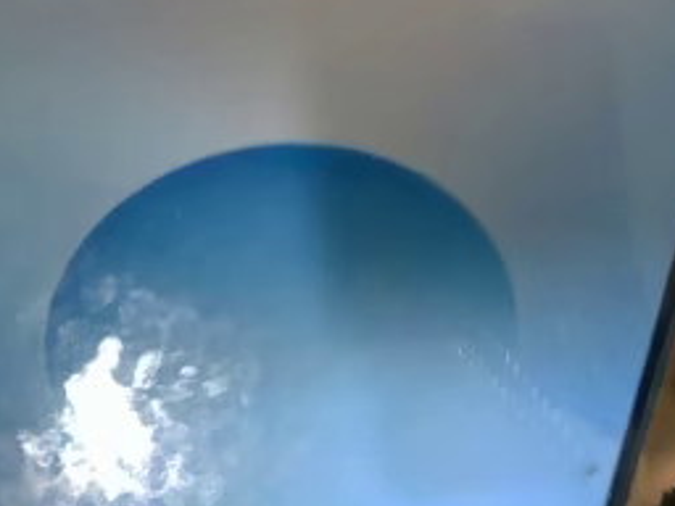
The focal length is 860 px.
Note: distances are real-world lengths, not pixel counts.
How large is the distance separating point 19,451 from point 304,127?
43 mm

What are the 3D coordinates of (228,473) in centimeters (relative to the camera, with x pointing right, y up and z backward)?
(-1.1, -2.2, -8.6)

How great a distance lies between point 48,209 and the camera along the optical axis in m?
0.07

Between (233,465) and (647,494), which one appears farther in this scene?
(647,494)

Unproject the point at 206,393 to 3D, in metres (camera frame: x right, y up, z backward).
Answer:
(-0.013, -0.013, -0.082)

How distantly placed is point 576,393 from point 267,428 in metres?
0.03

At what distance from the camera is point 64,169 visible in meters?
0.07

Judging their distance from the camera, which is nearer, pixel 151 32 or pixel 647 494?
pixel 151 32

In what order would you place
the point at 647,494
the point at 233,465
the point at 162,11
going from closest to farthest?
the point at 162,11 → the point at 233,465 → the point at 647,494

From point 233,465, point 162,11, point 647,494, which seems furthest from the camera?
point 647,494

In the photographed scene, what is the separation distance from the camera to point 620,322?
8.2 centimetres

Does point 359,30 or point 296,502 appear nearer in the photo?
point 359,30

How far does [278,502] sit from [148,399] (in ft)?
0.06

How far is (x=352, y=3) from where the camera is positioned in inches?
2.61

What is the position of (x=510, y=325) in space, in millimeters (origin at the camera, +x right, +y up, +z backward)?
(16, -7, -81)

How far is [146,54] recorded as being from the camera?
2.64 inches

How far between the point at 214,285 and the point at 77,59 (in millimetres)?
23

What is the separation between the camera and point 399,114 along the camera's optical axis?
7.1cm

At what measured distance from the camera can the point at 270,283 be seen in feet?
0.25

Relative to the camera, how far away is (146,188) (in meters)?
0.07

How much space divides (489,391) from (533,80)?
31 millimetres

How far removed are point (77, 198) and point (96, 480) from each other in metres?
0.03

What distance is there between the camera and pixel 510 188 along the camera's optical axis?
0.07 meters
